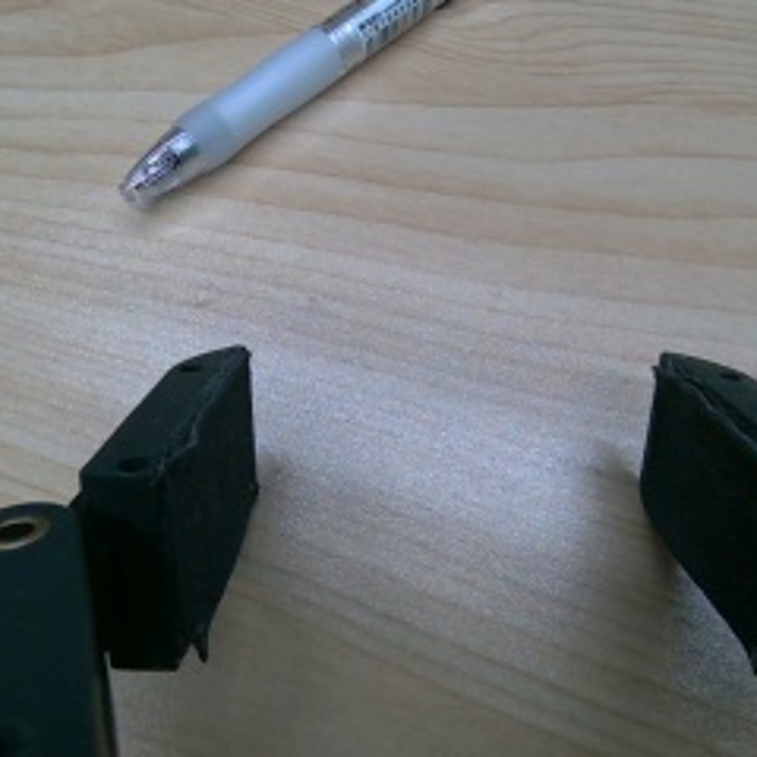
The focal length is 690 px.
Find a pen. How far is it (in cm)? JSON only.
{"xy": [279, 86], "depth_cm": 13.9}
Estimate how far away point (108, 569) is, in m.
0.061
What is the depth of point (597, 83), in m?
0.153
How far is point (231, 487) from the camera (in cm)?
8.1
